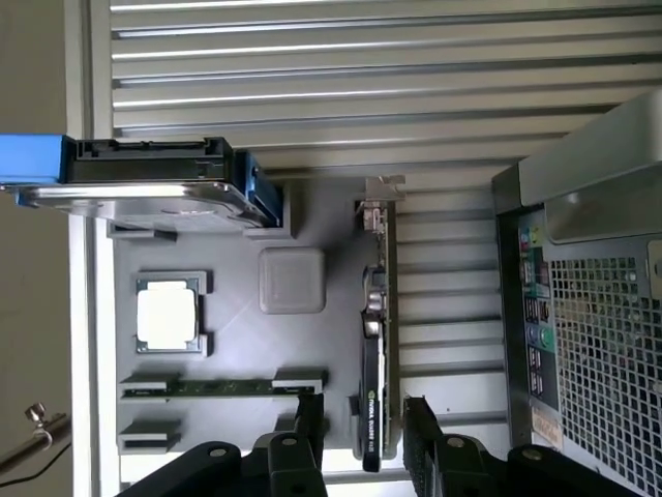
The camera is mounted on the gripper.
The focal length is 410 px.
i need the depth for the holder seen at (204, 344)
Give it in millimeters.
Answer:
301 mm
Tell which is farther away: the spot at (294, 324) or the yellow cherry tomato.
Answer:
can't see any yellow cherry tomato
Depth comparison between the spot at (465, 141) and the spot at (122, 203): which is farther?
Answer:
the spot at (465, 141)
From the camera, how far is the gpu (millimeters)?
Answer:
239 mm
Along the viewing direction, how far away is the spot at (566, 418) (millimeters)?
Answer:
254 mm
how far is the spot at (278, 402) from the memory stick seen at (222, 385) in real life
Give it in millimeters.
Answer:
44 mm
